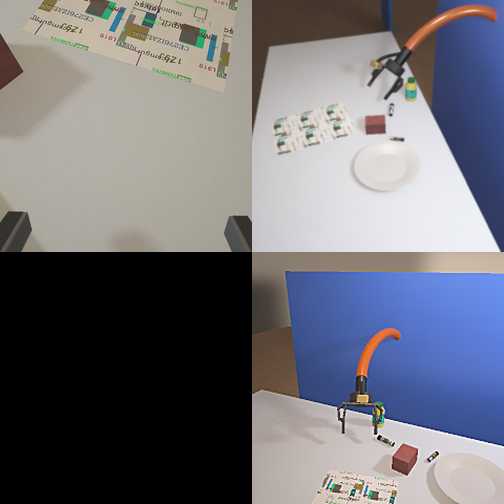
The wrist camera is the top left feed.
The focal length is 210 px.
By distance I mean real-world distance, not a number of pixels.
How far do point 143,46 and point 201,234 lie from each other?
0.584ft

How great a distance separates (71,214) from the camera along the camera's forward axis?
0.494 feet

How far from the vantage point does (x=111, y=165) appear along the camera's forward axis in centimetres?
16.6

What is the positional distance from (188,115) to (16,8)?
21.1 cm

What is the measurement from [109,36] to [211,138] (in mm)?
144

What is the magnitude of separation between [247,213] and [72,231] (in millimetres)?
129

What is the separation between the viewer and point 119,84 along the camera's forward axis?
197 millimetres

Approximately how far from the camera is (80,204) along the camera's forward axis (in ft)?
0.50

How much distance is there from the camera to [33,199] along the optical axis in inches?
6.03

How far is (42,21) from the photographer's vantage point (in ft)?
0.73

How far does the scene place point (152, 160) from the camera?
0.17 meters

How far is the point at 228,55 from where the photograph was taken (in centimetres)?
22.0

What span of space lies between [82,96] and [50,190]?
8.2 cm

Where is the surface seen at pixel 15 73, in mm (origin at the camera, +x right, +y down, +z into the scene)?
(-97, -47, 190)

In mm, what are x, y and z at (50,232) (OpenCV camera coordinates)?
(-51, 72, 145)

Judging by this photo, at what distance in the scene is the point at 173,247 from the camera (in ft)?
0.48

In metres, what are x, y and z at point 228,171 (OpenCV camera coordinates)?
(0.084, 0.037, 0.169)

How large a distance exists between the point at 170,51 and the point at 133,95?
0.223ft
